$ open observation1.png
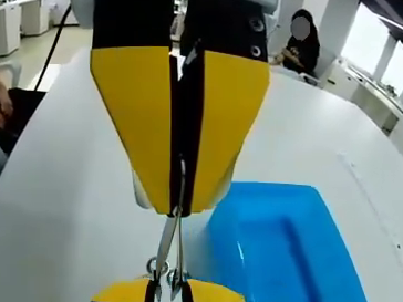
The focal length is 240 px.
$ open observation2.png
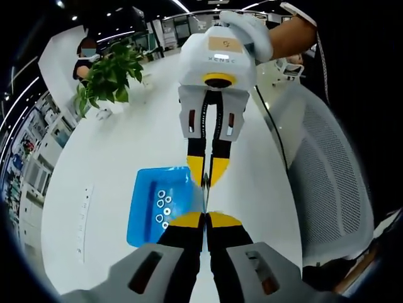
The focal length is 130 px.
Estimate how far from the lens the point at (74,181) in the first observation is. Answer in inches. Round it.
8 in
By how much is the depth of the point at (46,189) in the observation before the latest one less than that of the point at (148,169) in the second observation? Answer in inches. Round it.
3 in
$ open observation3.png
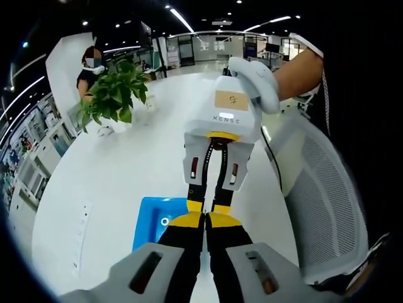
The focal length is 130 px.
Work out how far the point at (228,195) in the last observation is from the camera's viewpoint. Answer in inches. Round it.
6 in
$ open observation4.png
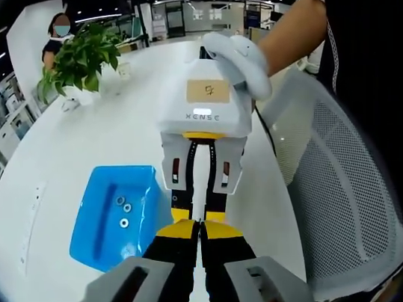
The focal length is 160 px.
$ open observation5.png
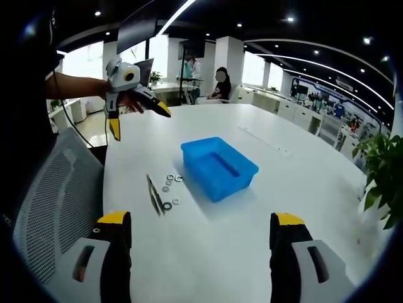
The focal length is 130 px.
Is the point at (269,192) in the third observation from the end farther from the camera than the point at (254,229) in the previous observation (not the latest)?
yep
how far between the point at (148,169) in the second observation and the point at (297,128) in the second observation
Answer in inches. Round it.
15 in
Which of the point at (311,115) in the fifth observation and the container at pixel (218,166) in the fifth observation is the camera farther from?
the point at (311,115) in the fifth observation
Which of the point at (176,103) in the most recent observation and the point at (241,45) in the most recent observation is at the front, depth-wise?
the point at (176,103) in the most recent observation
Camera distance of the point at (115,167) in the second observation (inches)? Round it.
14 in
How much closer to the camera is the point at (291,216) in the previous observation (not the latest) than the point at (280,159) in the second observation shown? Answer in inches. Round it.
3 in
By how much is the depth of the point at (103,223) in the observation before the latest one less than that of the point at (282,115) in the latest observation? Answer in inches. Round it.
80 in
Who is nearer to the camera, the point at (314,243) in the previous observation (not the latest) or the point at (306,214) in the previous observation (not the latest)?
the point at (314,243) in the previous observation (not the latest)
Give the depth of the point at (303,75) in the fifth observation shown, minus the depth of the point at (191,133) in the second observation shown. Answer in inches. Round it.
155 in
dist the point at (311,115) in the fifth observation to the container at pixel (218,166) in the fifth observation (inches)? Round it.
95 in
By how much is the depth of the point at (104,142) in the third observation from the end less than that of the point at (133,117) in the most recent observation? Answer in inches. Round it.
5 in
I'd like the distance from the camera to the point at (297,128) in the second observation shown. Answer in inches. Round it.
12 in
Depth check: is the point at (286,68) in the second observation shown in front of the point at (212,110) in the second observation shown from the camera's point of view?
nope
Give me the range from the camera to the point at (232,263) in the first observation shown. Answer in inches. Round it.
6 in
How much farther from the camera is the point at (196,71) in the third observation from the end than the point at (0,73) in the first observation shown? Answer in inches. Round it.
129 in
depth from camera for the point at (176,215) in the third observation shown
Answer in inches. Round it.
11 in
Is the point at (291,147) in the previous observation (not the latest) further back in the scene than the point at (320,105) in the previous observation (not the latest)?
yep
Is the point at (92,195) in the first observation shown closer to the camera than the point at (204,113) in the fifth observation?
yep
